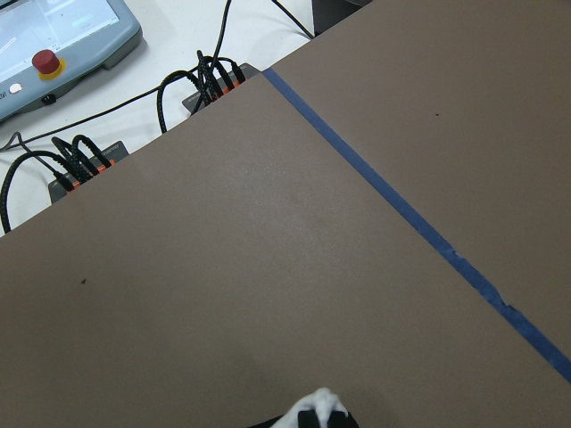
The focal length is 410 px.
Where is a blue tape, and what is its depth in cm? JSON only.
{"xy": [514, 316], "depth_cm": 25.1}
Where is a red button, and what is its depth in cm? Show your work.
Location: (45, 60)
Edge pixels: (37, 52), (55, 71)
Span in pixels = sqrt((55 - 37)**2 + (71 - 52)**2) = 26 px
Real span ~ 3.1 cm
Depth = focal length * real span / span in pixels = 410 * 3.1 / 26 = 48.9 cm
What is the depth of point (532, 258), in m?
0.266
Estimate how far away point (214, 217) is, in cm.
31.2
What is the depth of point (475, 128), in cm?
31.7
